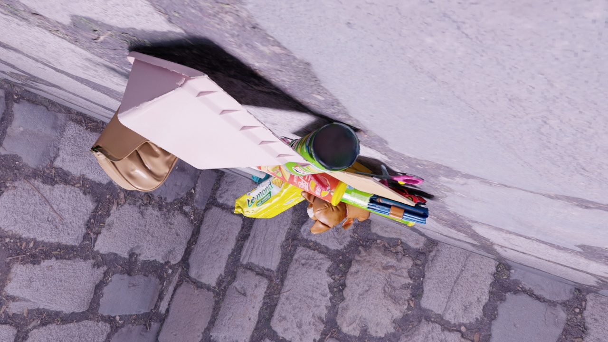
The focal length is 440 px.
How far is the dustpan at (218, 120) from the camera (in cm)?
62.7
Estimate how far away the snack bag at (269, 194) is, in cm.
127.7
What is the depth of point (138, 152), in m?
0.795
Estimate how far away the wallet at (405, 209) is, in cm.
99.1
